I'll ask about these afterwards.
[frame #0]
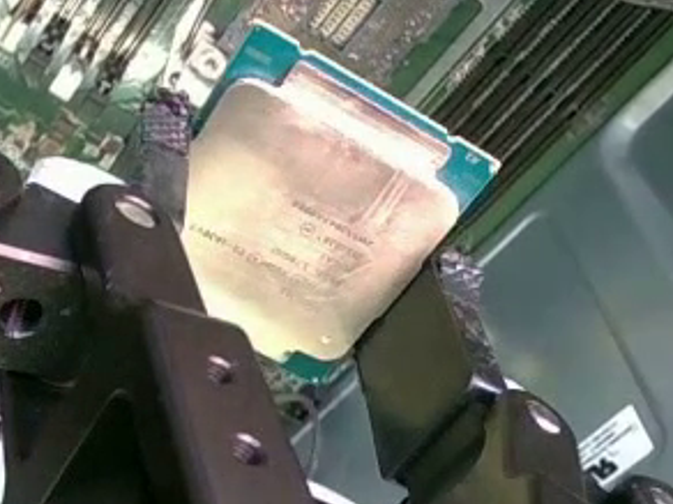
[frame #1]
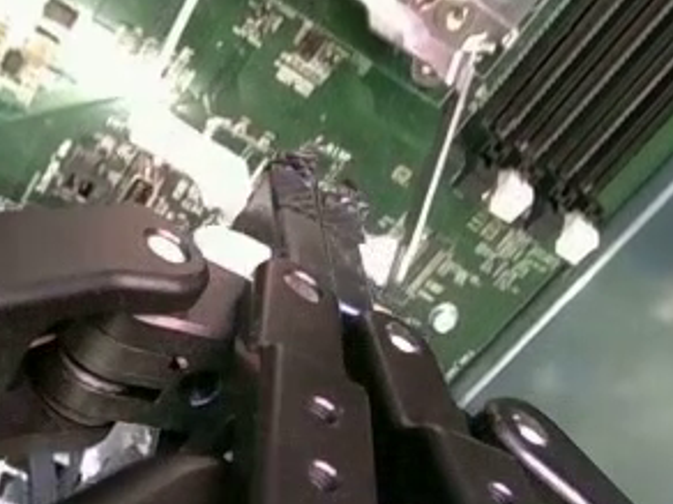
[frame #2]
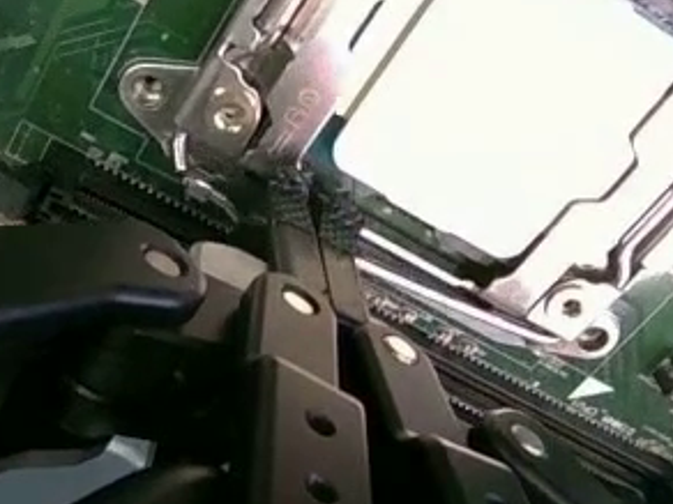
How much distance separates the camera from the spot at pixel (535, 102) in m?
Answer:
Roughly 0.144 metres from the viewpoint.
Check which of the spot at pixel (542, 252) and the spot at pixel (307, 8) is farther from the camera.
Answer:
Farther: the spot at pixel (542, 252)
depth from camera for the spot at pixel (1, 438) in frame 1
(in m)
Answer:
It's roughly 0.099 metres from the lens.
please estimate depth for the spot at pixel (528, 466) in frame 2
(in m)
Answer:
0.112 metres or so.
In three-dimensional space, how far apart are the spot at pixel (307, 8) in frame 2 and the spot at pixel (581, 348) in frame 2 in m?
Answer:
About 0.084 metres.
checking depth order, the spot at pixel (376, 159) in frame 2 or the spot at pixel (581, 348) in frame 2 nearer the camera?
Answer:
Looks like the spot at pixel (376, 159) in frame 2.
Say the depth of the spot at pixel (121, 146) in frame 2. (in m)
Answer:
Approximately 0.150 metres.
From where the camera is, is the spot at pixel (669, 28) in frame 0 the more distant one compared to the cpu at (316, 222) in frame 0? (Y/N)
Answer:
Y
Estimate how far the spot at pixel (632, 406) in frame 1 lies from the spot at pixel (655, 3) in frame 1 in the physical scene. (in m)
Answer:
My estimate is 0.088 metres.
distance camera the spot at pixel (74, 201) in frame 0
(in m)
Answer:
About 0.115 metres from the camera.
